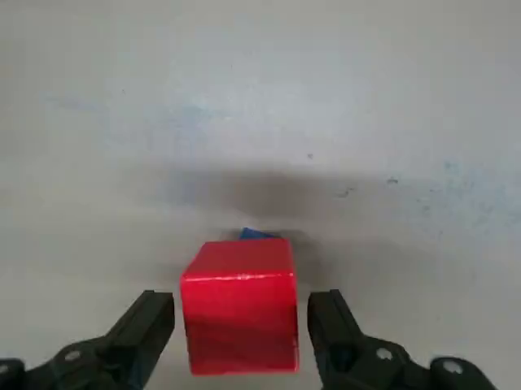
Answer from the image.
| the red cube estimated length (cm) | 7 |
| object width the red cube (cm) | 5 |
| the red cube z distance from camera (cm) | 13 |
